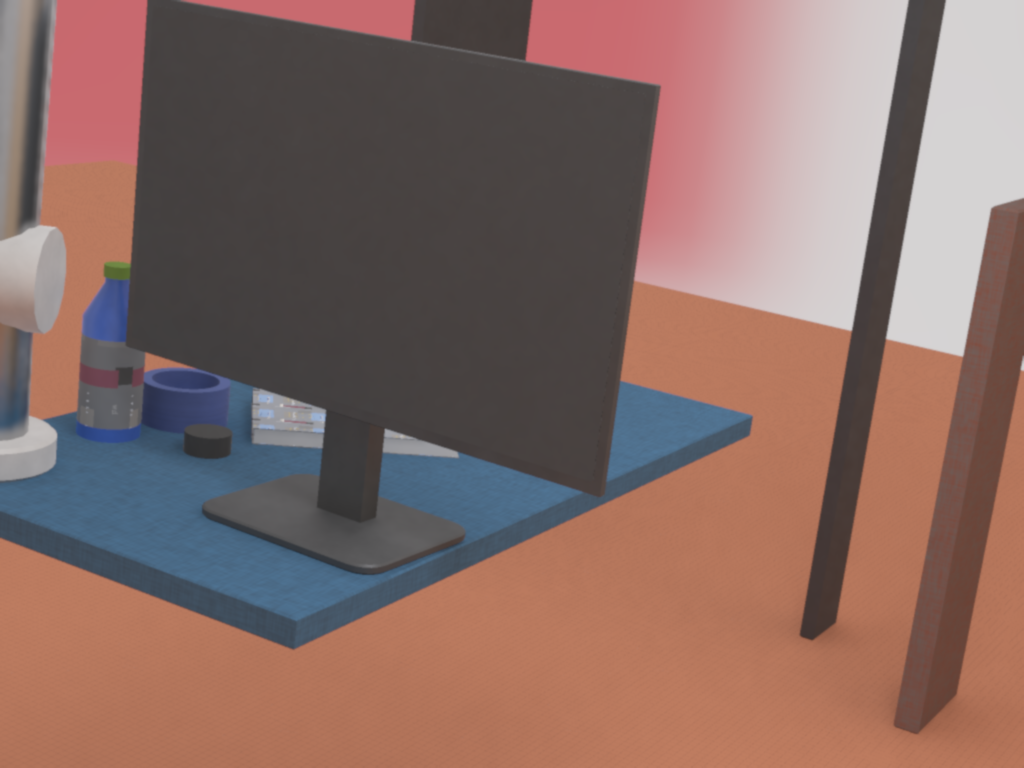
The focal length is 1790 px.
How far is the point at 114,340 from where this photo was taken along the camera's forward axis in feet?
6.177

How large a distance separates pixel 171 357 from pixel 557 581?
2.010 meters

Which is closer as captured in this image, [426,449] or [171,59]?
[171,59]

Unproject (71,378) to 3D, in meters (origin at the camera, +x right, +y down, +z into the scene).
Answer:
(-1.172, -0.015, 4.754)

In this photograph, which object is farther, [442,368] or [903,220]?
[903,220]

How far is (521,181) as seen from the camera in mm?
1559

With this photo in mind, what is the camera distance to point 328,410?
1723 mm

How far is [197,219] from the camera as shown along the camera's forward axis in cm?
177.9

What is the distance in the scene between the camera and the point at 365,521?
1741 millimetres

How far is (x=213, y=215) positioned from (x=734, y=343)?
4.444 meters

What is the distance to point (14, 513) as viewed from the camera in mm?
1679

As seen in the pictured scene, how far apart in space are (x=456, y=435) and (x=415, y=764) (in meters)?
1.368

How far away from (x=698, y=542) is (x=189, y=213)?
2473mm

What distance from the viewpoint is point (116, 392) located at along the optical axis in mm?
1899

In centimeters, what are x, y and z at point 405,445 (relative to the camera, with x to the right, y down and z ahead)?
(-11.9, 6.9, 199.3)

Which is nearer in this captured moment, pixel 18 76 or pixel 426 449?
pixel 18 76

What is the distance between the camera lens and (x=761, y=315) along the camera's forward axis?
21.592 ft
